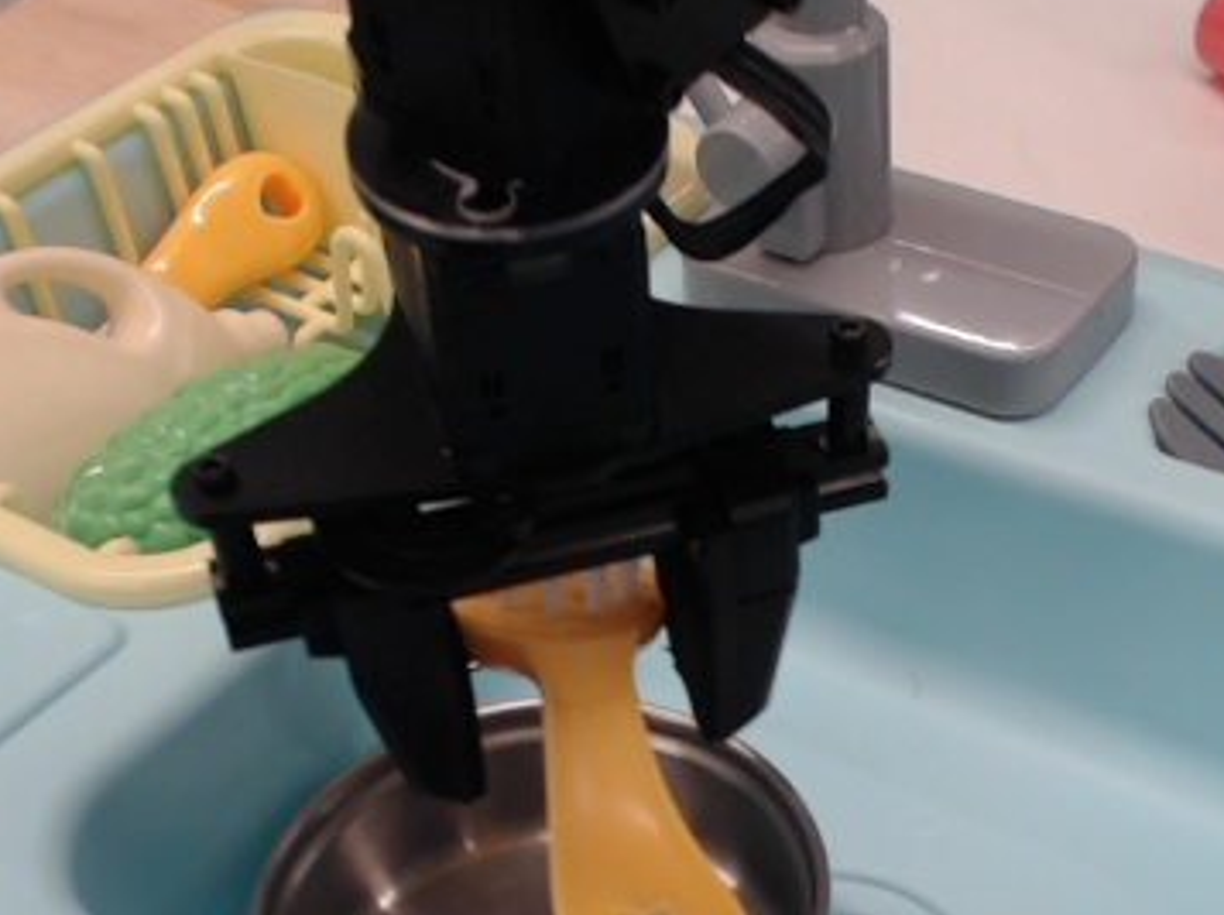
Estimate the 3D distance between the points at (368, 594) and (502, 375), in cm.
3.9
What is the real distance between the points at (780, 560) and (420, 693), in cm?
5.6
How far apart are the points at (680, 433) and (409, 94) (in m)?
0.062
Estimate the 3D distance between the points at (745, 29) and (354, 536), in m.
0.089
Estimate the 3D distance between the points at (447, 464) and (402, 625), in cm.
2.5
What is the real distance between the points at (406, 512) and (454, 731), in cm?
3.4
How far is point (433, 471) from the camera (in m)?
0.283
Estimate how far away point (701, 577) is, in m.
0.325
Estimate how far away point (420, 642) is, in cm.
29.7
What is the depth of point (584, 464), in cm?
28.4
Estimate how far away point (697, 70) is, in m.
0.248
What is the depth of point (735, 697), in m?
0.330
